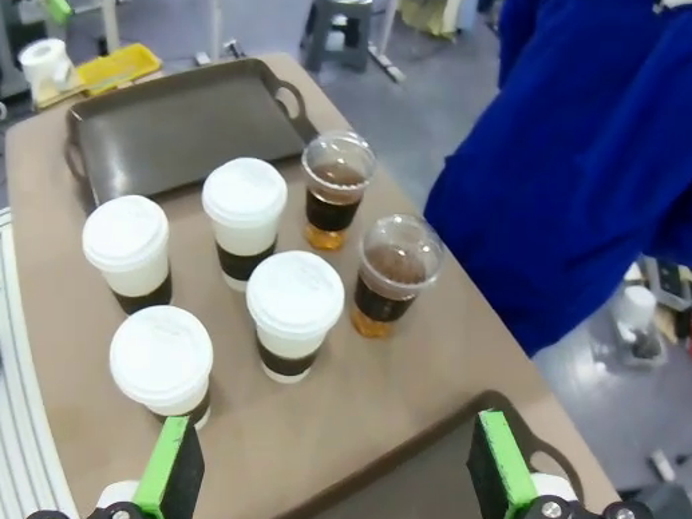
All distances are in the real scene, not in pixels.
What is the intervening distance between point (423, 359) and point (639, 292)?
1.64 m

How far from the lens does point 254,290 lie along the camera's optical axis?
0.43m

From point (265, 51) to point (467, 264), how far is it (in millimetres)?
2208

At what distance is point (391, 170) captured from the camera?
211.7 centimetres

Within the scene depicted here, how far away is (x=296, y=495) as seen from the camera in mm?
481

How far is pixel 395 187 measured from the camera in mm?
778

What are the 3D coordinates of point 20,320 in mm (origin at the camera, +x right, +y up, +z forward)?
(-538, -92, 673)

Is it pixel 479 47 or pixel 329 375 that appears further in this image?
pixel 479 47

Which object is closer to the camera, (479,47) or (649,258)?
(649,258)

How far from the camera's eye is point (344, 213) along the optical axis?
1.978 ft

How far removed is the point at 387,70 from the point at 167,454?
2677 mm

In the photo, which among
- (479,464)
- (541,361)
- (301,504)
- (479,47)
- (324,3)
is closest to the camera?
(479,464)

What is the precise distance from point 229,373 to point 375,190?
1.232 feet

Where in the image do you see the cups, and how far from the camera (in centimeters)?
(296,309), 42.7 centimeters

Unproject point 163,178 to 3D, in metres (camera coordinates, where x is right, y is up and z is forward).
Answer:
(-0.279, 0.127, 0.705)

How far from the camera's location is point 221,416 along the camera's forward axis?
1.704 ft

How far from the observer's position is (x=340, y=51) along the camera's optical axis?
242.9 cm

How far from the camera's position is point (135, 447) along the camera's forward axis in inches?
18.84
